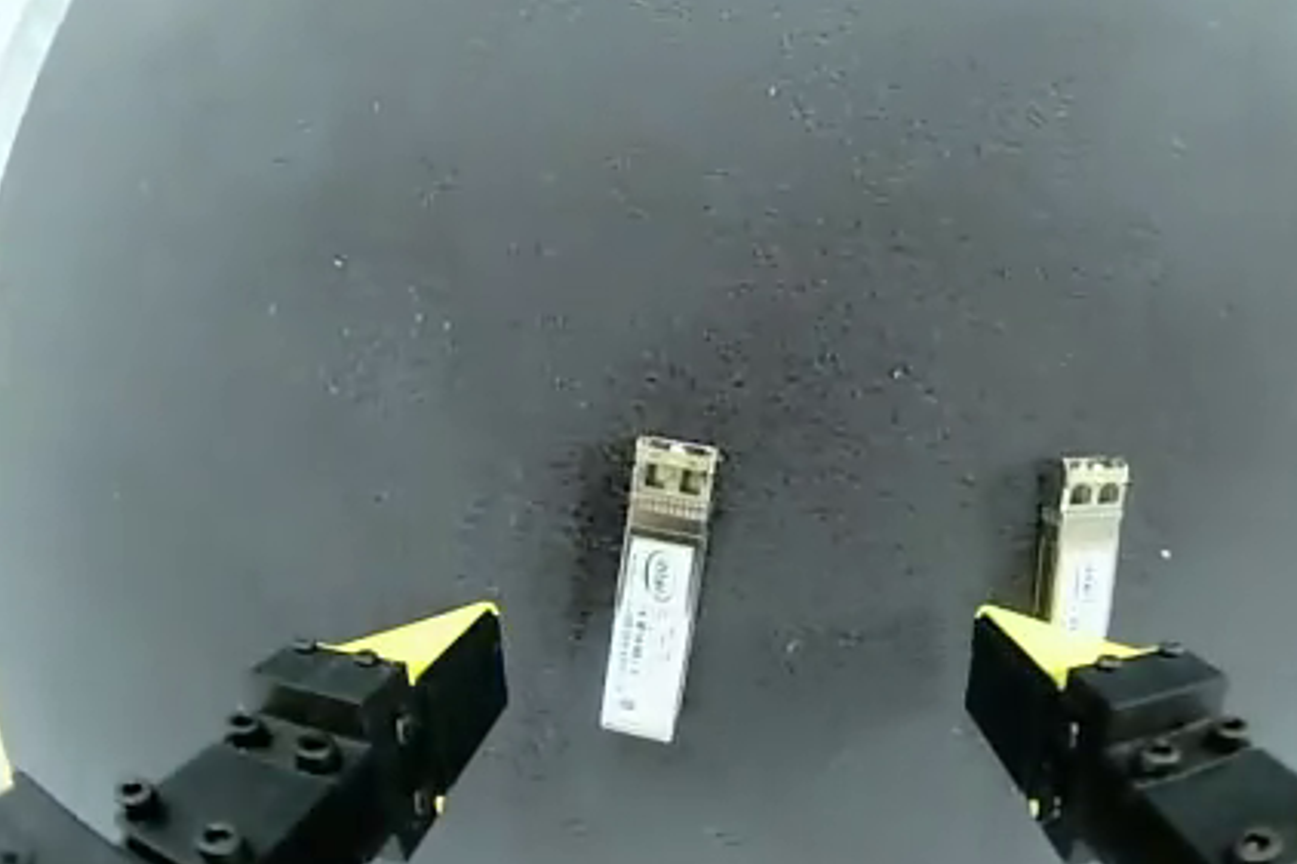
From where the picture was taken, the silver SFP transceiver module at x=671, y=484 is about 10.9cm away.
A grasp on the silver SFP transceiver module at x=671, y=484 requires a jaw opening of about 1.4cm.
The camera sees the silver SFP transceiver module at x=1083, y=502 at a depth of 10.7cm.
